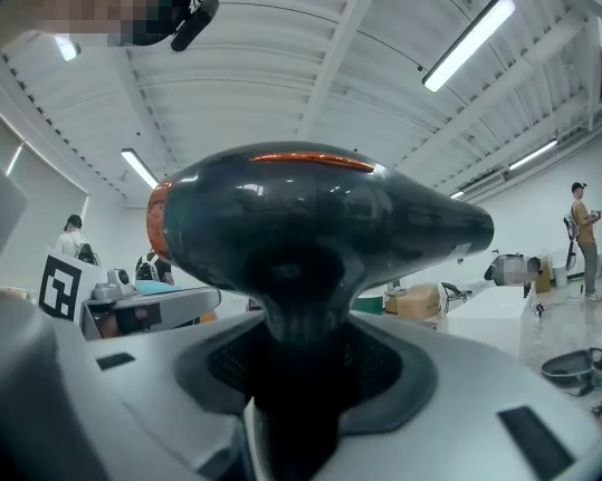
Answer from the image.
> Estimate the distance between the camera and pixel (431,105).
(A) 2.9 meters (B) 1.4 meters (C) 0.6 meters
B
> What's the camera's distance to pixel (342,137)?
(A) 0.3 meters (B) 2.0 meters (C) 0.6 meters (D) 1.1 meters
B
> Depth estimate for pixel (381,297), please.
(A) 1.9 meters (B) 7.5 meters (C) 3.7 meters
C
> Pixel (311,286) and pixel (242,302): which one is nearer to the camera?
(A) pixel (242,302) (B) pixel (311,286)
B
> At what distance from the camera does pixel (338,130) appear?
(A) 1.2 meters (B) 0.7 meters (C) 1.9 meters (D) 0.4 meters
C
> From the camera, how far is pixel (240,307)?
(A) 6.6 meters (B) 3.1 meters
B
> How far is pixel (431,105) to pixel (381,297)?
(A) 3.8 meters (B) 6.5 meters (C) 1.4 meters (D) 2.3 meters
A
> Distance of pixel (311,286) relative to pixel (240,307)?
(A) 5.5 meters (B) 3.4 meters
B
